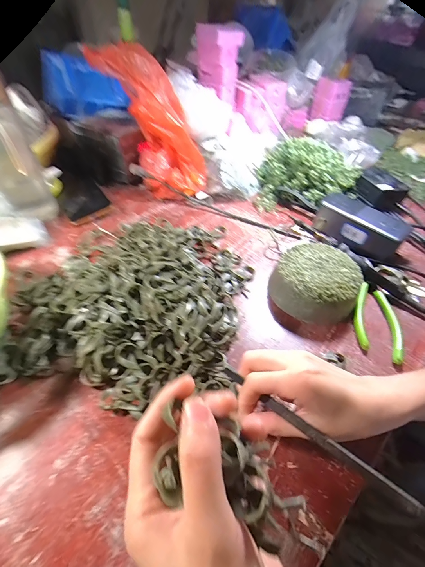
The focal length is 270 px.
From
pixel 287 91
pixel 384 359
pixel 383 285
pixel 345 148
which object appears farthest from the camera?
pixel 287 91

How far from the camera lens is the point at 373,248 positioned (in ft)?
1.332

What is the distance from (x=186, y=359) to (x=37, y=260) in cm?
26.6

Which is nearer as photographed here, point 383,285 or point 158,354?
point 158,354

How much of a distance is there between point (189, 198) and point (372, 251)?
0.307m

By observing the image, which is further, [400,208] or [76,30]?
[76,30]

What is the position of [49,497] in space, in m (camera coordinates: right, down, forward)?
(-0.129, 0.169, 0.217)

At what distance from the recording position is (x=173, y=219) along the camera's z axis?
0.465m

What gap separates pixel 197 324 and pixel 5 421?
0.640 feet

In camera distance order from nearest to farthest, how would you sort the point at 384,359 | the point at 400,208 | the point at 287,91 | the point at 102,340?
the point at 102,340, the point at 384,359, the point at 400,208, the point at 287,91

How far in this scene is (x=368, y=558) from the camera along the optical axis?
11.23 inches

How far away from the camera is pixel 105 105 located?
0.550m

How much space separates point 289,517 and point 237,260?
0.286 metres

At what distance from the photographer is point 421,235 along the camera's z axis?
1.434 ft

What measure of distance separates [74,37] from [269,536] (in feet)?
4.621

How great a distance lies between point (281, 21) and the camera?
0.655 metres

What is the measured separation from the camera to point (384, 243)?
1.281ft

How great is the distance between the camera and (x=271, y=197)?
1.652 feet

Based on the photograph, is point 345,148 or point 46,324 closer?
point 46,324

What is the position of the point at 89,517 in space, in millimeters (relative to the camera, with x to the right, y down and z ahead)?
(-94, 178, 210)

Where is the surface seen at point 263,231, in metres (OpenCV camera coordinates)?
(0.085, -0.086, 0.453)

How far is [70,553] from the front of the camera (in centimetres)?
19.6

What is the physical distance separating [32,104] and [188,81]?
0.929 feet
